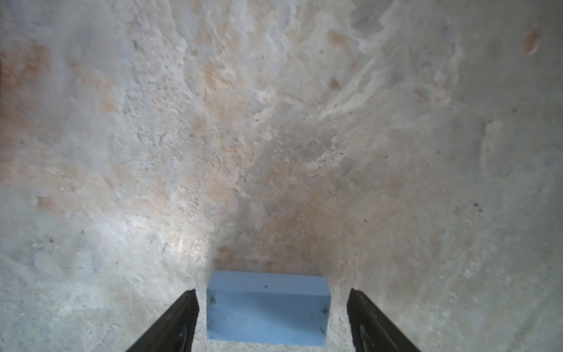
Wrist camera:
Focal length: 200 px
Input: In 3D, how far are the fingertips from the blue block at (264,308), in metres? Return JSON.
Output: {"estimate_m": 0.004}
